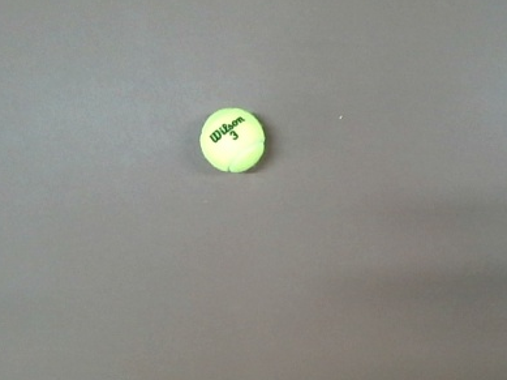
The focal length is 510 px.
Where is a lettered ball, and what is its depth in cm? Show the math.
Location: (232, 139)
Endpoints: (202, 125), (262, 155)
Span in the image = √((262 − 202)² + (155 − 125)²) = 67 px
Actual span ≈ 6.9 cm
Distance from the camera = focal length × actual span ÷ span in the image = 510 × 6.9 ÷ 67 = 52.5 cm
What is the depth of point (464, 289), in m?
0.609
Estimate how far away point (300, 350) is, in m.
0.622
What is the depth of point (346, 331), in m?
0.617
